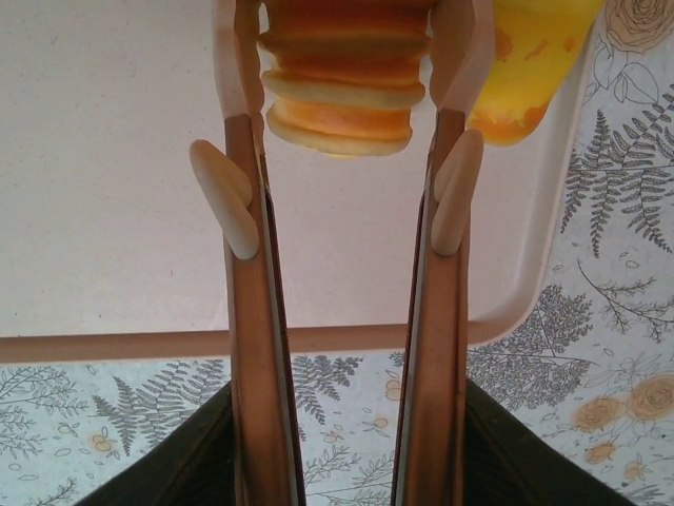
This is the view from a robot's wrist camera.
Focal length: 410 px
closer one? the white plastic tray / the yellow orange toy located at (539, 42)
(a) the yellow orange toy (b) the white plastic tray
a
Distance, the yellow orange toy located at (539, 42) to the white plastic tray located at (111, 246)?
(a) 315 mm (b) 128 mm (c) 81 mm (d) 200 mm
d
